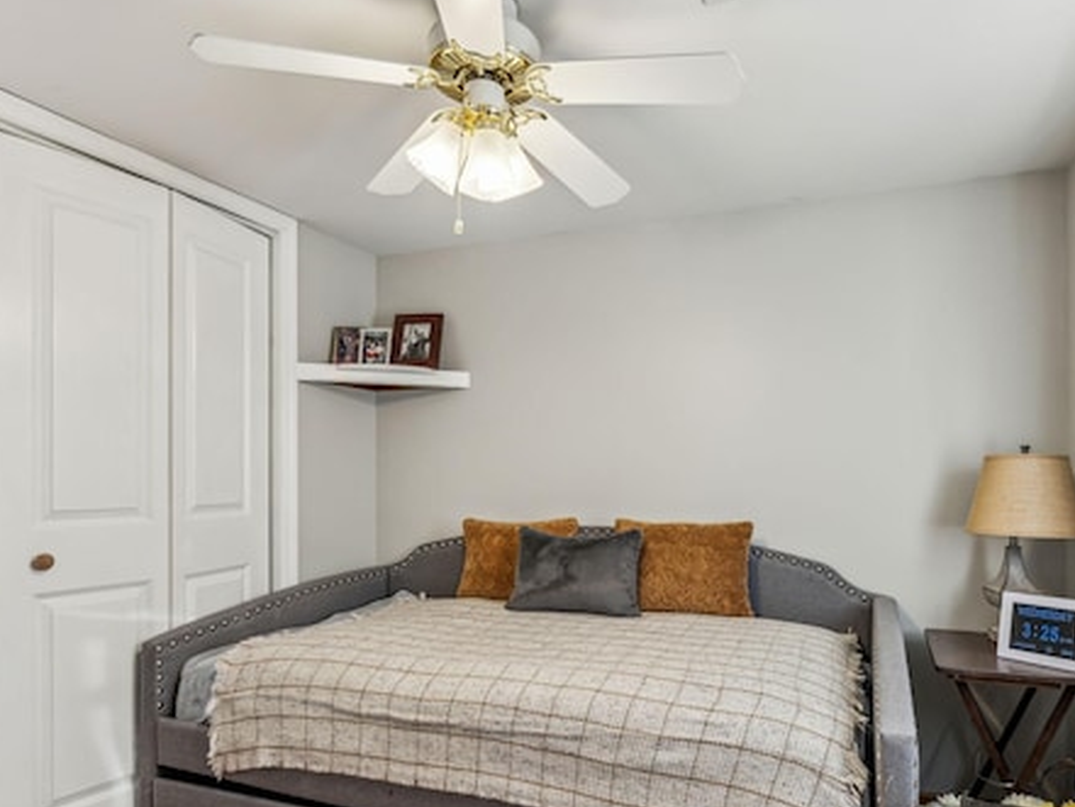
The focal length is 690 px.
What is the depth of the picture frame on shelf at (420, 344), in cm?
317.8
